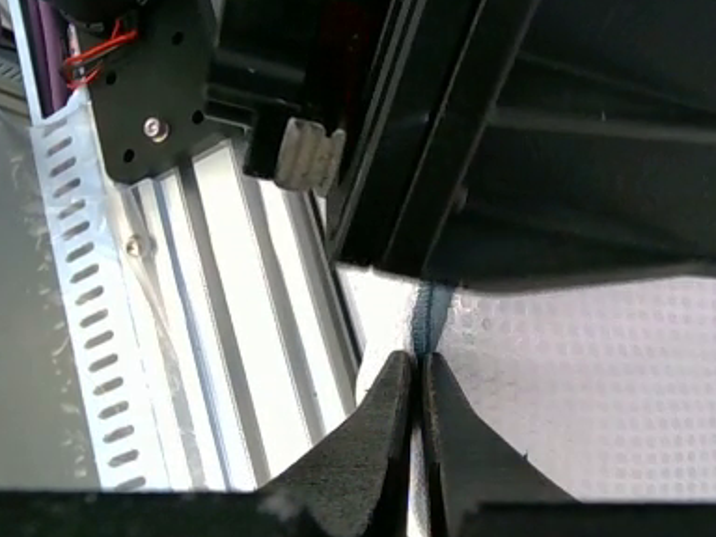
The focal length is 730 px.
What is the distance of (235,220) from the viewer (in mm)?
315

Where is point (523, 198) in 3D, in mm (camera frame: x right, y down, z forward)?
(24, -10, 103)

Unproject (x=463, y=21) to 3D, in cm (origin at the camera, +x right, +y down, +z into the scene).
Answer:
(1.1, -2.5, 7.4)

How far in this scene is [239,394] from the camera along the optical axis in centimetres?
30.5

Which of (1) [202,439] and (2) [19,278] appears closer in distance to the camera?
(1) [202,439]

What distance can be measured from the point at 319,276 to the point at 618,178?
0.650ft

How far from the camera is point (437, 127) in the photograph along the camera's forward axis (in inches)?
3.20

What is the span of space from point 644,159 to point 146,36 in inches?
11.32

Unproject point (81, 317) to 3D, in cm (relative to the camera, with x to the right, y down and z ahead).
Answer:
(-12.7, 2.3, 34.9)

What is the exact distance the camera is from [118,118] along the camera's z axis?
0.342 meters

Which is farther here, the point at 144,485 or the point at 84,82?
the point at 84,82

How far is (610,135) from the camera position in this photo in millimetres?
96

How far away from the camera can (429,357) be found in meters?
0.143

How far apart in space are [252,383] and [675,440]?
0.167 meters

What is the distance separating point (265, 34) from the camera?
84 millimetres

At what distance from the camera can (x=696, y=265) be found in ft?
0.372

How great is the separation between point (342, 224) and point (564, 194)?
34 mm

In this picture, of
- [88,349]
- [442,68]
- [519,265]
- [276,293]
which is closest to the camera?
[442,68]

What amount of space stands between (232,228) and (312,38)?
236mm

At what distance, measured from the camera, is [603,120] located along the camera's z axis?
94 mm

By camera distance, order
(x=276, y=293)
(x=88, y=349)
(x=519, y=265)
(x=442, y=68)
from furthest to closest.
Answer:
1. (x=88, y=349)
2. (x=276, y=293)
3. (x=519, y=265)
4. (x=442, y=68)

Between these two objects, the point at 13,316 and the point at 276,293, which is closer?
the point at 276,293

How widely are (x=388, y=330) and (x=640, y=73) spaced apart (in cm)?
18.9
